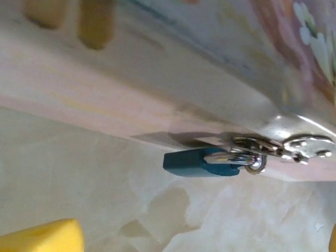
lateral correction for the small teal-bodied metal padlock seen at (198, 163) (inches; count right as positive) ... -0.1
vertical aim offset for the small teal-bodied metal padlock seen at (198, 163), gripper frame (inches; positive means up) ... +0.7
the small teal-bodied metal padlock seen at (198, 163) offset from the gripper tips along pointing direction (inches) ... 0.7
